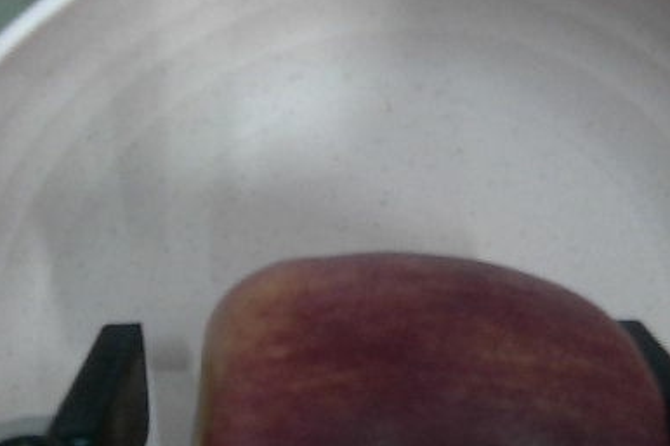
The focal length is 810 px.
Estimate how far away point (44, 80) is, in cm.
13.0
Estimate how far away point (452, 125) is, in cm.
15.2
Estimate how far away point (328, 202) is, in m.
0.155
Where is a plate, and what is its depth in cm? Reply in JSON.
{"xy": [533, 70], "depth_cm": 14.8}
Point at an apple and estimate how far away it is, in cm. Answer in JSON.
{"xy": [413, 412], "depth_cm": 9.2}
